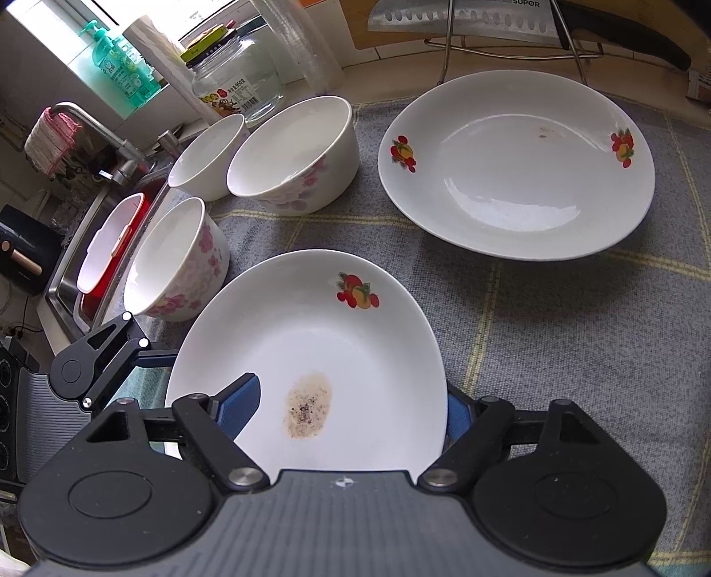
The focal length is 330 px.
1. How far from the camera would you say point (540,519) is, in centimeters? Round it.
Approximately 4 cm
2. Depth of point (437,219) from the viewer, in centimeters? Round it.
Approximately 17 cm
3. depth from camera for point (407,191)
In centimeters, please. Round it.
Approximately 19 cm
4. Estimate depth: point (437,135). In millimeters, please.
Approximately 216 mm
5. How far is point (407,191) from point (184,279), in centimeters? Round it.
Approximately 16 cm
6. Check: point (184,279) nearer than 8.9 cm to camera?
Nope
